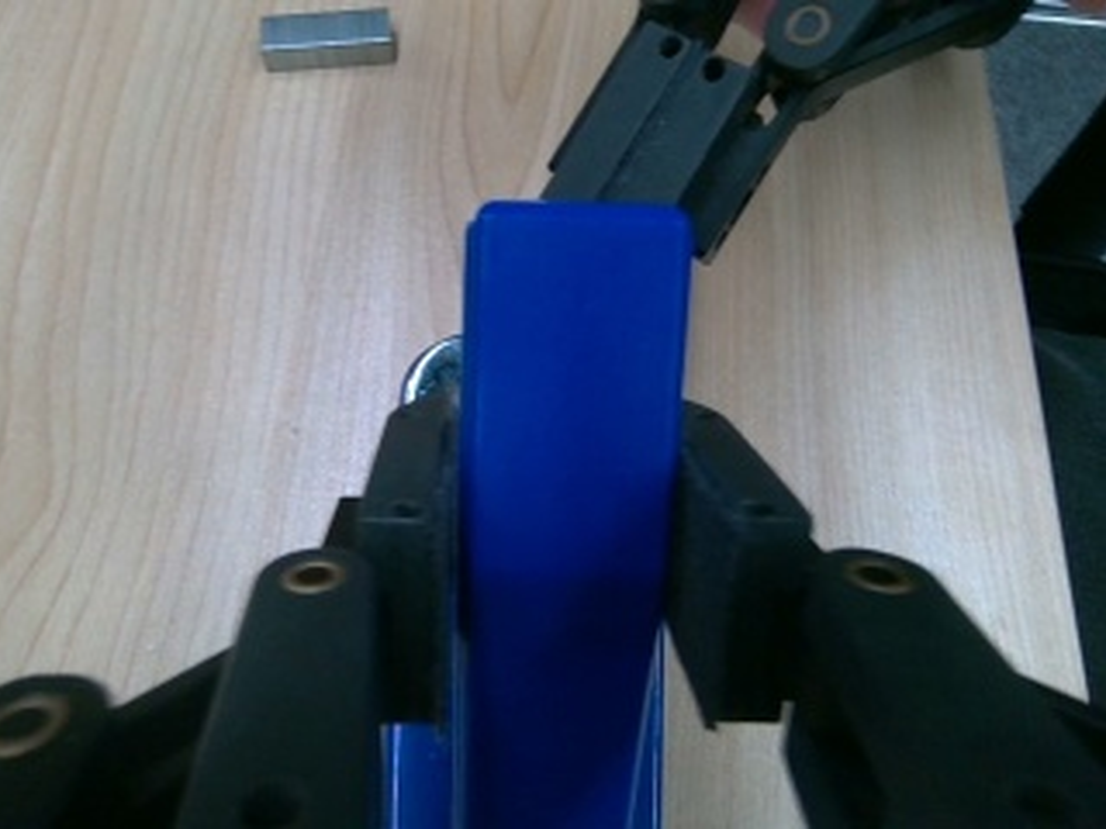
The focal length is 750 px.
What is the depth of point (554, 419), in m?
0.074
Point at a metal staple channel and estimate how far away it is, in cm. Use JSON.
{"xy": [330, 39], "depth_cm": 20.3}
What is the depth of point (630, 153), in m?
0.097
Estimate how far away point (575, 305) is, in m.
0.074
